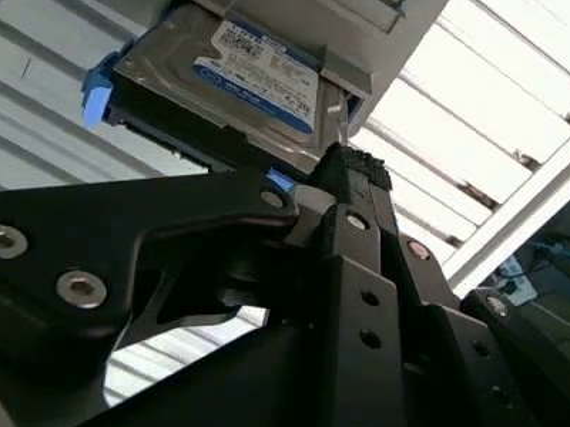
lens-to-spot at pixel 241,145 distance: 9 inches.
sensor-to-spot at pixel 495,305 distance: 5 inches.
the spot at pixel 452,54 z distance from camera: 14 inches.
